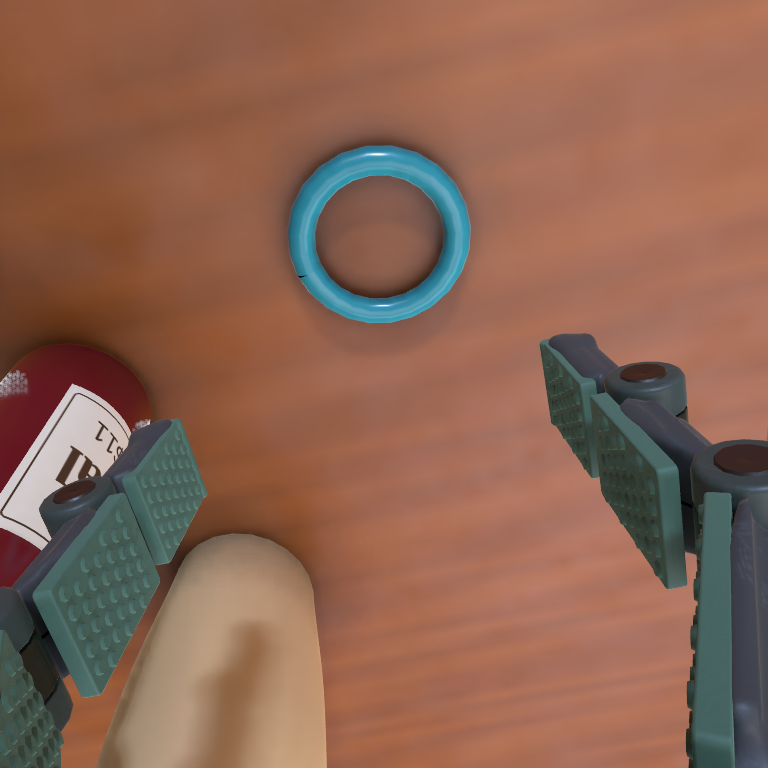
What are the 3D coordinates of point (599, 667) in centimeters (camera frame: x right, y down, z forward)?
(15.1, 19.9, 47.1)

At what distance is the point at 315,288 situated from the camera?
29.6 centimetres

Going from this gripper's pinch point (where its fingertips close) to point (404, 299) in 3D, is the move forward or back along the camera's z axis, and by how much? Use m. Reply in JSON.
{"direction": "forward", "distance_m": 0.134}

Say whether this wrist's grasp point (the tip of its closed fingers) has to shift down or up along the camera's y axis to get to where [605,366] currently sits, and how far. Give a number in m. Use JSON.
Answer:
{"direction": "up", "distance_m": 0.019}

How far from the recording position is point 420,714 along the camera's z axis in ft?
1.610

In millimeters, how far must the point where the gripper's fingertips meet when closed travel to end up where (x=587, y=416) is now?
55

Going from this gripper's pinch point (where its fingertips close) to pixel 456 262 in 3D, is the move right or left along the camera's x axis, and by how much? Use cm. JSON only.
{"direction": "right", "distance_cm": 3.6}

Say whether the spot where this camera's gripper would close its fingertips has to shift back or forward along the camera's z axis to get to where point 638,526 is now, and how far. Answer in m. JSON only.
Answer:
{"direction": "back", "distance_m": 0.048}

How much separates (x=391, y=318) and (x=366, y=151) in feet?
0.244

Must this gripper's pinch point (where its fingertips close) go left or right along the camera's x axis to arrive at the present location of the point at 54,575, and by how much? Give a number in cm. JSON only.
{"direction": "left", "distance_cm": 5.4}

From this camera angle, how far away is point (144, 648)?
0.330 m

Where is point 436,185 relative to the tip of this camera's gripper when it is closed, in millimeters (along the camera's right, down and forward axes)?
(26, -96, 104)

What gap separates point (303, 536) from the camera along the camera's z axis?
0.391 m

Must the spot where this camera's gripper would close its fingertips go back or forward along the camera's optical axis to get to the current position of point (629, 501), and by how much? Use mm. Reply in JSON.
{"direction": "back", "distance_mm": 44}

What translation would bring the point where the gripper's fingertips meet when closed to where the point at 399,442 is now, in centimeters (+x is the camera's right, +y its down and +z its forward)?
(1.3, 1.6, 18.8)

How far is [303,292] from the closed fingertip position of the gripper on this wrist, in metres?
0.154

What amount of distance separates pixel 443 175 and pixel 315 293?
0.075 metres

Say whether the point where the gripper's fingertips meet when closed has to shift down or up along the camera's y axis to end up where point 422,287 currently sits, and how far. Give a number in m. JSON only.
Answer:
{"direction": "up", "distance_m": 0.058}

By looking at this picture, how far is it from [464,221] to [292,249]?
74mm

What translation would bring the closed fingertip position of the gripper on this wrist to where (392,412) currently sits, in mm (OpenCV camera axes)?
(9, 0, 178)
